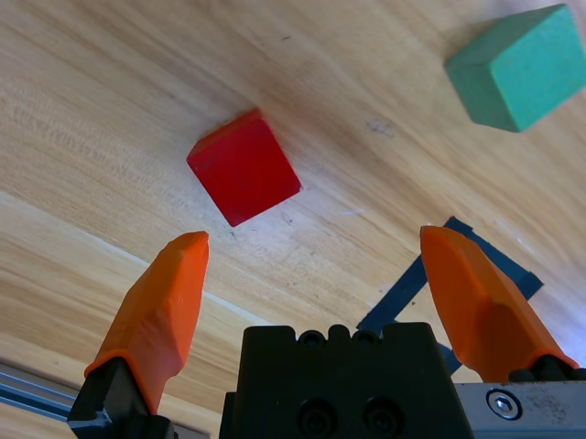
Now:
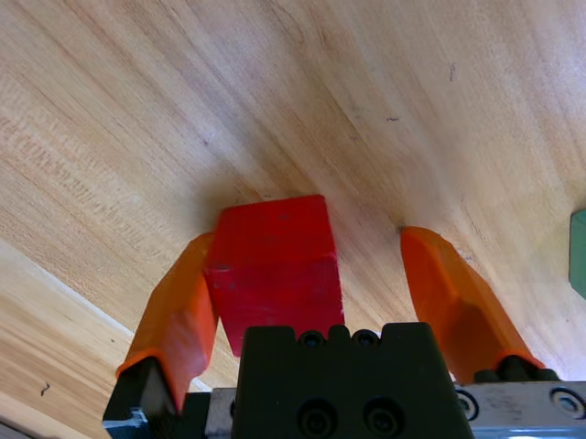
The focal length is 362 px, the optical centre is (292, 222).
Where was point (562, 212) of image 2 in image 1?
[436, 66]
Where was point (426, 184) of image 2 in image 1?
[329, 76]
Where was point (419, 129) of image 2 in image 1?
[307, 38]
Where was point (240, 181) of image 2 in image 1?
[202, 117]
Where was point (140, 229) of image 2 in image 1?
[146, 177]
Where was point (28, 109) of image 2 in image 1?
[52, 110]
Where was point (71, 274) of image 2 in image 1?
[109, 233]
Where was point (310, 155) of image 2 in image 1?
[242, 81]
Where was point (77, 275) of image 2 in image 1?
[113, 232]
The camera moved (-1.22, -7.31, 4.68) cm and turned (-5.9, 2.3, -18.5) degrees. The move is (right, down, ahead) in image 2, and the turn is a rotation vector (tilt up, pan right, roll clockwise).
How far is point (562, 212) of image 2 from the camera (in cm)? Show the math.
In image 1: (436, 66)
Lens distortion: small
With the camera's turn undone = (436, 66) rotated by (5.9, -2.3, 18.5) degrees = (474, 78)
Disparity in y = 78 − 212 = -134 px
Pixels from centre = 78 − 222 = -144 px
Depth = (focal length × move down − pixels from centre × move ahead) / disparity = (362 × (-7.31) − (-144) × 4.68) / (-134) = (-2646.22 − (-673.92)) / (-134) = -1972.3 / (-134) = 14.7 cm
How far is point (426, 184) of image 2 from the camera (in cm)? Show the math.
In image 1: (329, 76)
Lens distortion: small
With the camera's turn undone = (329, 76) rotated by (5.9, -2.3, 18.5) degrees = (368, 50)
Disparity in y = 50 − 184 = -134 px
Pixels from centre = 50 − 222 = -172 px
Depth = (focal length × move down − pixels from centre × move ahead) / disparity = (362 × (-7.31) − (-172) × 4.68) / (-134) = (-2646.22 − (-804.96)) / (-134) = -1841.26 / (-134) = 13.7 cm
